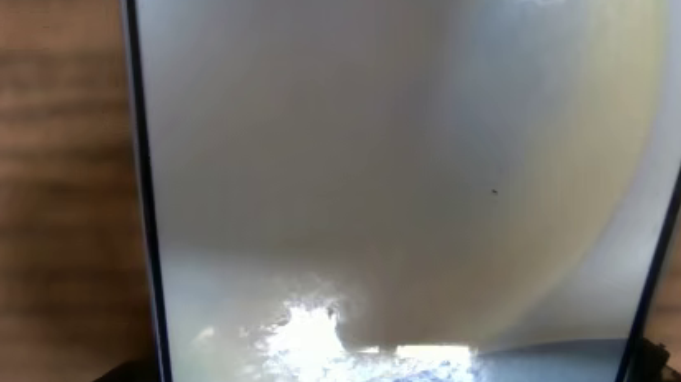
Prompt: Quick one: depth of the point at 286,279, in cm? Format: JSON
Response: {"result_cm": 8.5}

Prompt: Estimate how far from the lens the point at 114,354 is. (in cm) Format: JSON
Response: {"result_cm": 9.8}

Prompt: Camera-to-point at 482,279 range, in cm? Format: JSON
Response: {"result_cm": 8.3}

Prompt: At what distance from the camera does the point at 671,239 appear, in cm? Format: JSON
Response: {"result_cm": 8.4}

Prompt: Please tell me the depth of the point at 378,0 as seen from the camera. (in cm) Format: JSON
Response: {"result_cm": 6.9}

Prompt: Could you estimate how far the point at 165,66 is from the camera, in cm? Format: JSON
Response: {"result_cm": 7.5}

